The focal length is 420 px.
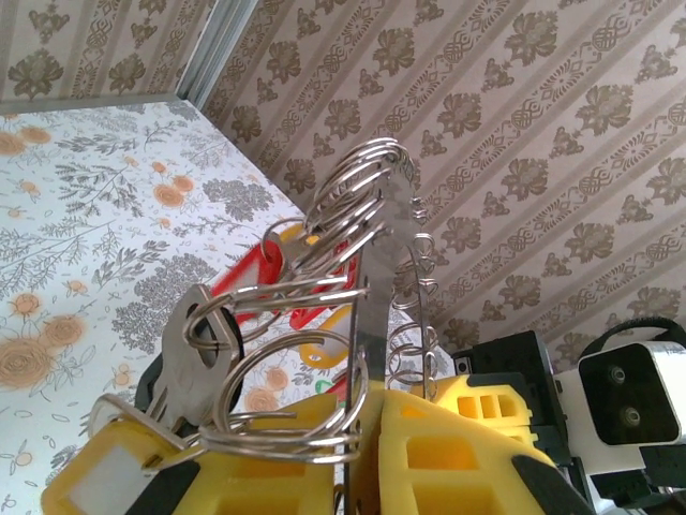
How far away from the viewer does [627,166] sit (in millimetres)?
588

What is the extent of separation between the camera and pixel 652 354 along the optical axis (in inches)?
7.12

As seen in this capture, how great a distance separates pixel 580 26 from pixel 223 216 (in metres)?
0.55

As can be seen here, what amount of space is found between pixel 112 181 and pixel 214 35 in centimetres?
35.3

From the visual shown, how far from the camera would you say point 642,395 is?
183mm

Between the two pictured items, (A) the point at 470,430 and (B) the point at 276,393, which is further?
(B) the point at 276,393

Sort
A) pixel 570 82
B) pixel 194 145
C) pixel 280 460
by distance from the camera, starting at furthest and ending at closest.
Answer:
1. pixel 194 145
2. pixel 570 82
3. pixel 280 460

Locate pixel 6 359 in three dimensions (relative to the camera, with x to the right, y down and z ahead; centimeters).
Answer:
(-27.4, 8.2, 33.4)

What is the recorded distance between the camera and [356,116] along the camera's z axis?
702 millimetres

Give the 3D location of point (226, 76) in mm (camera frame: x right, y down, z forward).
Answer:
(-221, -334, 764)

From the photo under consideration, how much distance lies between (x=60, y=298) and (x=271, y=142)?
0.48m

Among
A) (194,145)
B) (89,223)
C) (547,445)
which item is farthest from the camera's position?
(194,145)

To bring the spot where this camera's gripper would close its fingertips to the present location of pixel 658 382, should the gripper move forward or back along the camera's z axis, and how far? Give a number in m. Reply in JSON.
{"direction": "forward", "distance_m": 0.083}

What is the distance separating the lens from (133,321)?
1.381ft

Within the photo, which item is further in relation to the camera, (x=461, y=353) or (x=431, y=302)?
(x=431, y=302)

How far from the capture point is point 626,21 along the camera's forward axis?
529mm

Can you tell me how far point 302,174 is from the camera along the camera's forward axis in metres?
0.78

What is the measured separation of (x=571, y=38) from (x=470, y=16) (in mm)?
140

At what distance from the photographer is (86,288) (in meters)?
0.41

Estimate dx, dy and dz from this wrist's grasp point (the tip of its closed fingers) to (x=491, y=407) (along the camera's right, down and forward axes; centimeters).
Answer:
(6.8, 3.8, 10.8)

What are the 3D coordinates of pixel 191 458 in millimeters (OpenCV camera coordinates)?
(-24, 31, 65)

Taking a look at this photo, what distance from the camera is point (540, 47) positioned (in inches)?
22.55

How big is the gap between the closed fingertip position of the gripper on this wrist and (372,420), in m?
0.02

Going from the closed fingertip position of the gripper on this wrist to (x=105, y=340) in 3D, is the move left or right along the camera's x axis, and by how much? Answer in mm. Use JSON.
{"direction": "left", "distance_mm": 230}

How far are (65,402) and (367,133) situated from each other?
559mm

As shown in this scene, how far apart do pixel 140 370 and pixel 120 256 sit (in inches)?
5.44
